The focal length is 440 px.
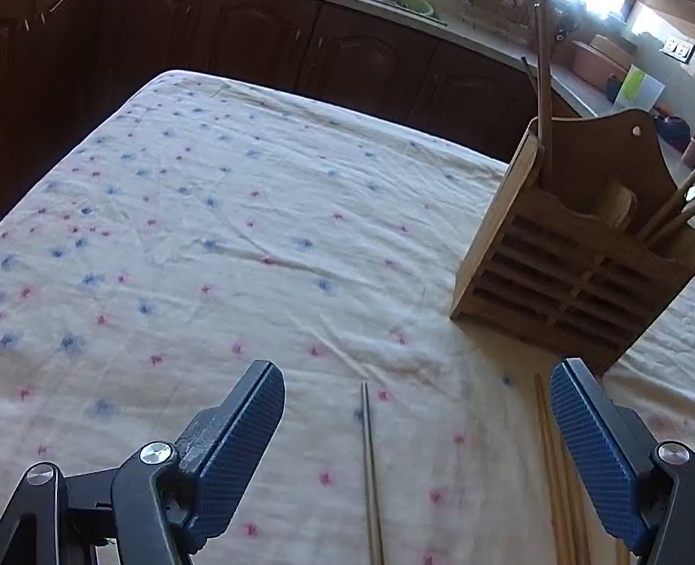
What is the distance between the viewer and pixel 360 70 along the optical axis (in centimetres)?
119.3

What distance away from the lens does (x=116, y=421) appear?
7.54 inches

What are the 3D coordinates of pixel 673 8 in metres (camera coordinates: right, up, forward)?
(1.218, 1.049, 1.112)

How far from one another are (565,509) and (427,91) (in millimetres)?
1228

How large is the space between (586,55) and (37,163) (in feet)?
6.37

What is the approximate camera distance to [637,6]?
4.707 ft

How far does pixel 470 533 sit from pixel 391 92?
4.080ft

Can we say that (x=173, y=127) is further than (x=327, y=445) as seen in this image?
Yes

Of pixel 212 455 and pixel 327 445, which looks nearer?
pixel 212 455

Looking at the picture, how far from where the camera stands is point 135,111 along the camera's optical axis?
399 mm

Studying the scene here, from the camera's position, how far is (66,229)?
0.870 feet

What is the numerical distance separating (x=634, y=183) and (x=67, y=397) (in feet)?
1.26

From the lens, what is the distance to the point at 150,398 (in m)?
0.21

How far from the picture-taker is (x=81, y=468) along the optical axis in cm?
16.7

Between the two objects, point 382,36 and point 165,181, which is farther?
point 382,36

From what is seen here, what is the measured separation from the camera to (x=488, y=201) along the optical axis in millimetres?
465

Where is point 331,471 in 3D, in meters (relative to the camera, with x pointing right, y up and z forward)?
(-0.010, -0.094, 0.209)

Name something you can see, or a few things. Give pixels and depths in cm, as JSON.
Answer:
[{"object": "clothed table", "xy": [203, 207], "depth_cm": 32.6}, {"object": "wooden utensil holder", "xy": [570, 273], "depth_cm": 26.7}]
